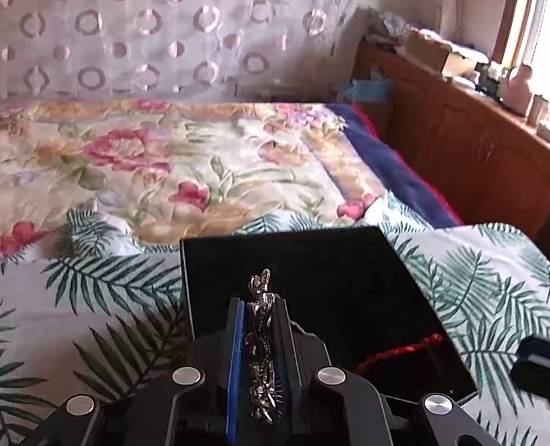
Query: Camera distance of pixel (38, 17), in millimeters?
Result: That's 1240 mm.
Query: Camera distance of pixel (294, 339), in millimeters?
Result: That's 95 mm.
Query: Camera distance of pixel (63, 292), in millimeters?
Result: That's 202 mm.
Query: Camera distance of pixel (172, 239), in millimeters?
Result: That's 649 mm.
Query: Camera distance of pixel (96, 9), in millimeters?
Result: That's 1353 mm.
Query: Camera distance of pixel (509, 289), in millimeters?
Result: That's 278 mm.
